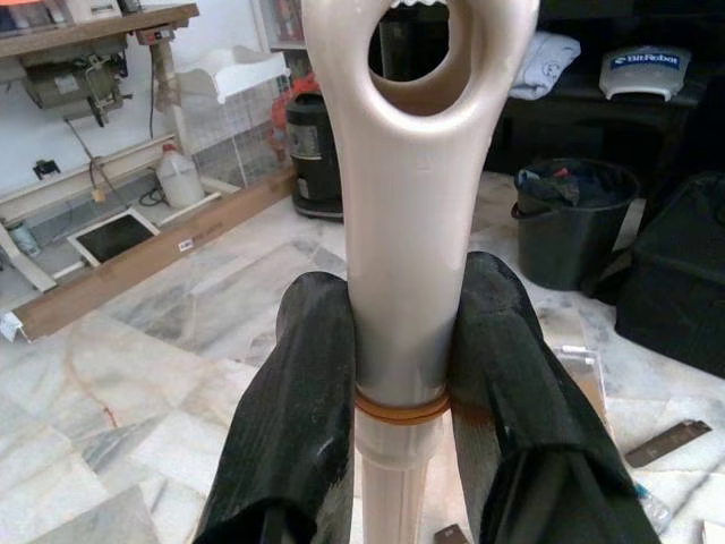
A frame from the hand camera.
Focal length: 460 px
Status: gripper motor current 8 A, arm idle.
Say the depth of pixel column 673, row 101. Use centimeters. Approx. 103.6 centimetres.
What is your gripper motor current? My gripper motor current is 8 A.
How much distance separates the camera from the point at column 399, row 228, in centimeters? Approx. 7.0 centimetres.
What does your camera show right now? My two dark gripper fingers are around a pale, shiny pole with a looped top, in a room with a marble-like tiled floor and assorted items around the edges.
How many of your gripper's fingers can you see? Two fingers.
